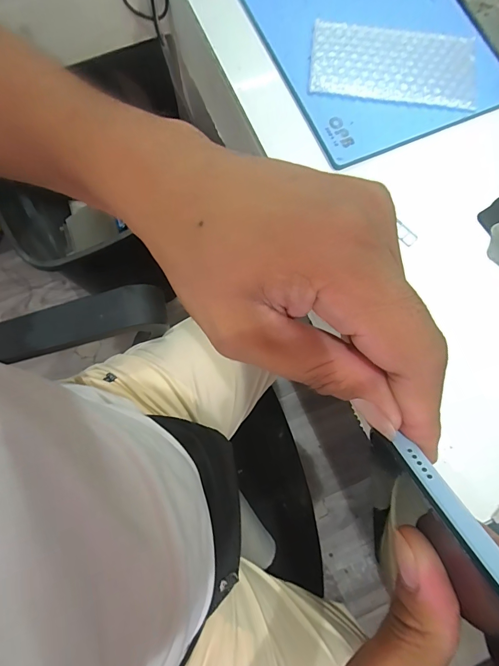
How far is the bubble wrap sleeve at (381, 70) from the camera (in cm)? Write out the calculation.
Opposite edges: (310, 55), (476, 75)
Real span ≈ 17.0 cm
Apparent span = √((476 − 310)² + (75 − 55)²) = 167 px
Focal length ≈ 360 px
Depth = focal length × real span / apparent span = 360 × 17.0 / 167 = 36.6 cm
